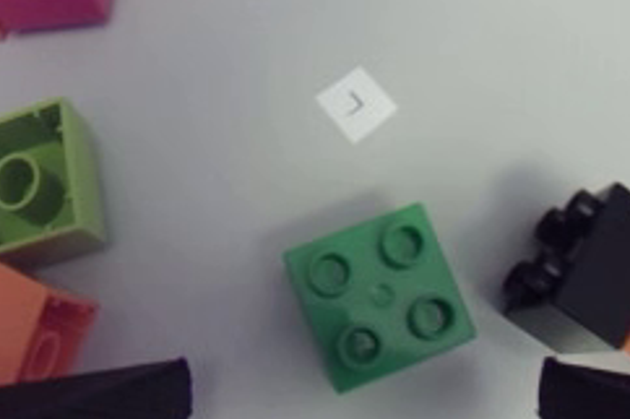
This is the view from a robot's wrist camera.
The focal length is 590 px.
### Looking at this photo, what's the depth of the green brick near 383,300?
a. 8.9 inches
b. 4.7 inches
b.

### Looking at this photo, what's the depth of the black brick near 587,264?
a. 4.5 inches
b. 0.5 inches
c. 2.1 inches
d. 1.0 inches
a.

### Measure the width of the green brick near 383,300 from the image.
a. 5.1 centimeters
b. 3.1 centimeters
b.

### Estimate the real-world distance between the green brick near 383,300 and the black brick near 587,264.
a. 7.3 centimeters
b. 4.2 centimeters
b.

